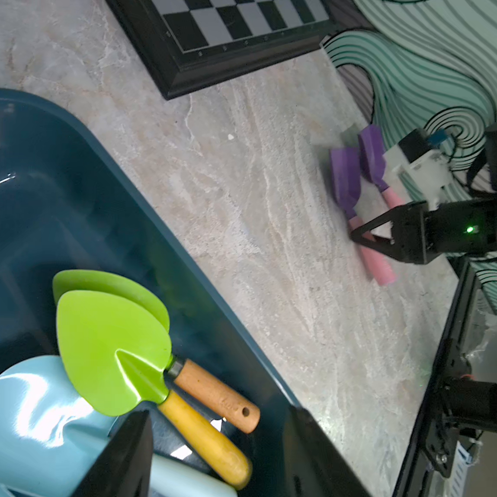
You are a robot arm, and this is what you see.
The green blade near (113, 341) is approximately 8 cm in width.
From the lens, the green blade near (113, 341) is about 22 cm away.
